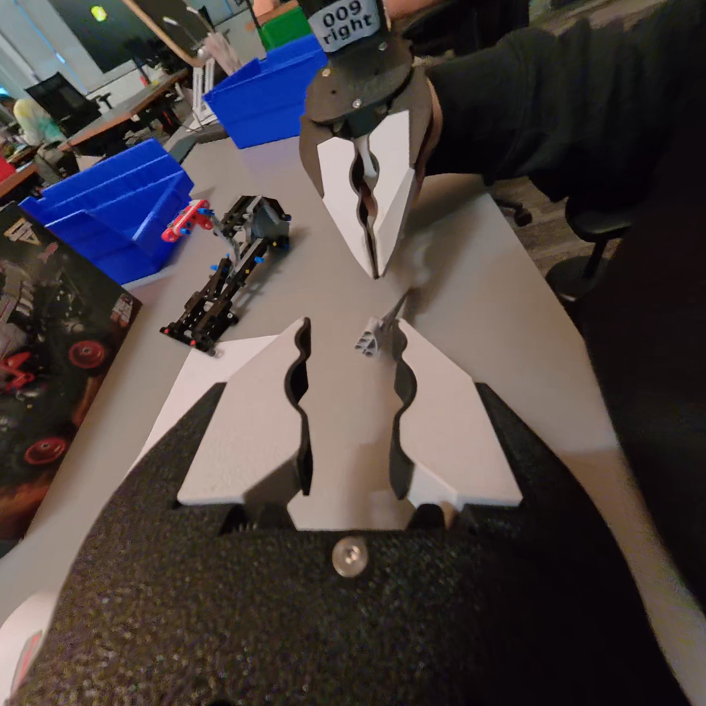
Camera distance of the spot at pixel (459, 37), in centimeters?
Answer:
Maybe 77.2 cm.
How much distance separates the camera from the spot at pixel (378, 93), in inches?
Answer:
Estimated at 7.4 in.
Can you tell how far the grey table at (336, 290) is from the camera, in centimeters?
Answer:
27.8 cm.
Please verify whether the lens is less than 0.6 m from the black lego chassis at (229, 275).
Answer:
yep
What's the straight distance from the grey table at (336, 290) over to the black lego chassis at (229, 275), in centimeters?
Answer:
Somewhere around 11.6 cm.
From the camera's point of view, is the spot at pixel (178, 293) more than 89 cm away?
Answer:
nope
